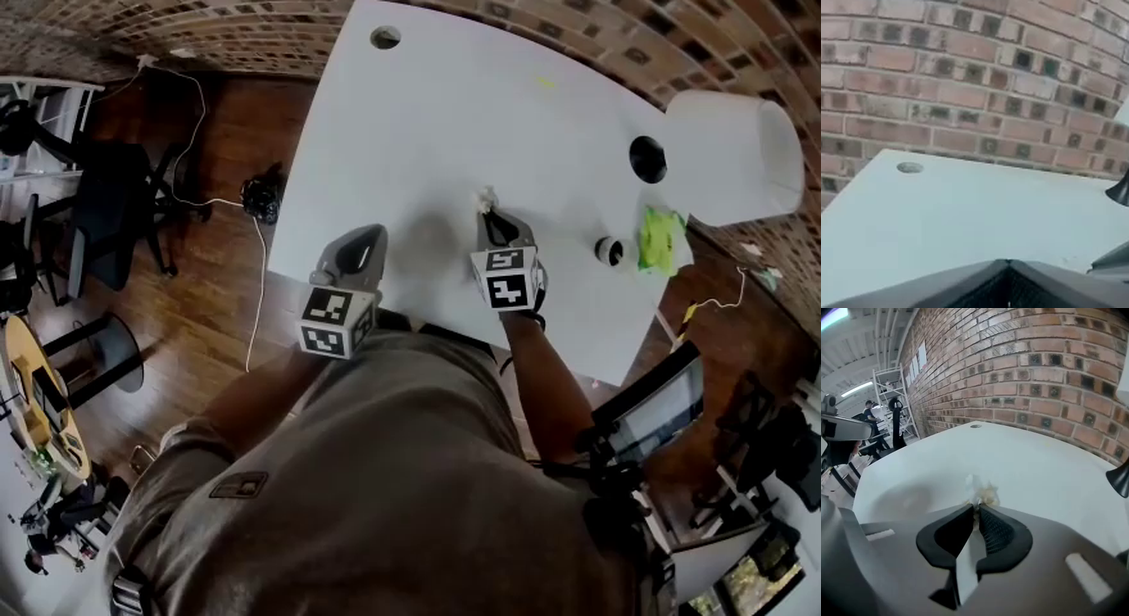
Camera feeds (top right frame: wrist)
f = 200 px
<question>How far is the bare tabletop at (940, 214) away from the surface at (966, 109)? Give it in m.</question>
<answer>The Euclidean distance from the bare tabletop at (940, 214) to the surface at (966, 109) measures 0.283 metres.</answer>
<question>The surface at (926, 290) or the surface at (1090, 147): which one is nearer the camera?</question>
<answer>Checking the surface at (926, 290) against the surface at (1090, 147), the one with less depth is the surface at (926, 290).</answer>
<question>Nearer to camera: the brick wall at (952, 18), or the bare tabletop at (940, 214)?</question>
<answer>Between the brick wall at (952, 18) and the bare tabletop at (940, 214), the one closer to the camera is the bare tabletop.</answer>
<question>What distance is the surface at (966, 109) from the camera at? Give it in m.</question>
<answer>The z-distance from the camera to the surface at (966, 109) is 0.509 metres.</answer>
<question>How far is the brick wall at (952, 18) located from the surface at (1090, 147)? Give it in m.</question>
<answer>In the real scene, the brick wall at (952, 18) and the surface at (1090, 147) are separated by 0.527 metres, point to point.</answer>
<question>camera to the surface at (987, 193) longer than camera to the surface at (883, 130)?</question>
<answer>No</answer>
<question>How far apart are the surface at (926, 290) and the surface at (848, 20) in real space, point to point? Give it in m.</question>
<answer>The real-world distance between the surface at (926, 290) and the surface at (848, 20) is approximately 0.582 metres.</answer>
